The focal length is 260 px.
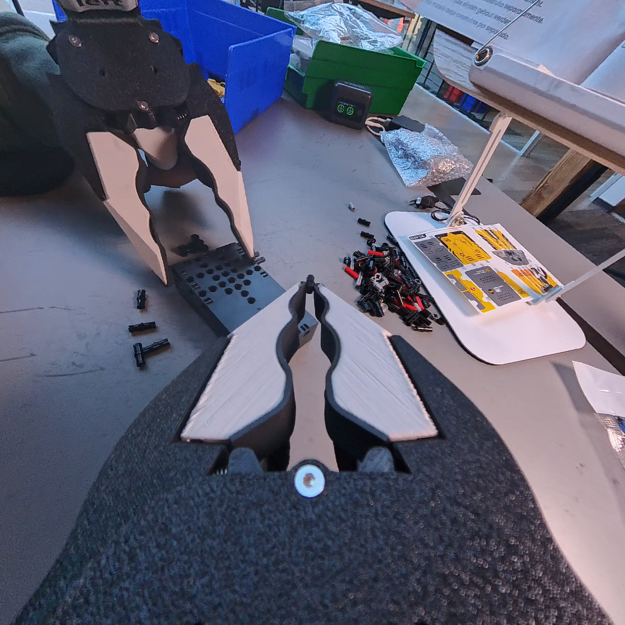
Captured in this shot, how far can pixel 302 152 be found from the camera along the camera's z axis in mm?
410

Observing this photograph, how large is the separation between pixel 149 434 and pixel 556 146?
5442mm

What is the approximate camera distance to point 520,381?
0.763 ft

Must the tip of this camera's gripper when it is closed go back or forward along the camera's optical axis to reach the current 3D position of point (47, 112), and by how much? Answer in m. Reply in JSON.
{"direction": "forward", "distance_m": 0.059}

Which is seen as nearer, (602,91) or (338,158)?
(602,91)

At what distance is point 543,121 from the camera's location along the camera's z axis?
19.2 cm

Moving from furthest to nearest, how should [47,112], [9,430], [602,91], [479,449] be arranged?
[47,112] > [602,91] > [9,430] > [479,449]

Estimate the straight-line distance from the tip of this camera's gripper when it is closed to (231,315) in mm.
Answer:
65

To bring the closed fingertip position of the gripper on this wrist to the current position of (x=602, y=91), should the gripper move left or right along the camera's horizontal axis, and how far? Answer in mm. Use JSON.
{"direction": "right", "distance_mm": 181}

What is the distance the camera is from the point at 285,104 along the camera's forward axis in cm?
51.6

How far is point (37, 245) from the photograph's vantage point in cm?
20.9

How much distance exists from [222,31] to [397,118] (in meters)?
0.36

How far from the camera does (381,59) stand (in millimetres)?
510

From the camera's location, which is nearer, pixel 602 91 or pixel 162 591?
pixel 162 591

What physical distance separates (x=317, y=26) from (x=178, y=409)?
72.8 centimetres

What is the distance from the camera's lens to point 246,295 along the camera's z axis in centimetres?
20.0

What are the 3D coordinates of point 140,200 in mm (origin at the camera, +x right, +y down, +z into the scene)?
(-116, -76, 177)

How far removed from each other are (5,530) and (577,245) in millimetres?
2991

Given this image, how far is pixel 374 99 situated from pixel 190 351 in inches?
26.47

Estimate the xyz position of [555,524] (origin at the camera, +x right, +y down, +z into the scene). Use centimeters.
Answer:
(15.7, 13.7, 16.9)

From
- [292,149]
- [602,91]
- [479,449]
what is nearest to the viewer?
[479,449]

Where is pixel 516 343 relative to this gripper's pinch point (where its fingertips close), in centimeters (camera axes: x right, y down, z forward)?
(19.9, 4.4, 10.3)

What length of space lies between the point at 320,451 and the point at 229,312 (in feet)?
0.36

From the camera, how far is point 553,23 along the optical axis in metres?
0.18

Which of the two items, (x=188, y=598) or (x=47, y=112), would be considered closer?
(x=188, y=598)

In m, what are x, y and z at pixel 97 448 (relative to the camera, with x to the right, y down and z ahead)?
(-0.117, 0.074, 0.142)

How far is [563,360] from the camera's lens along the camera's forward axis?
260 mm
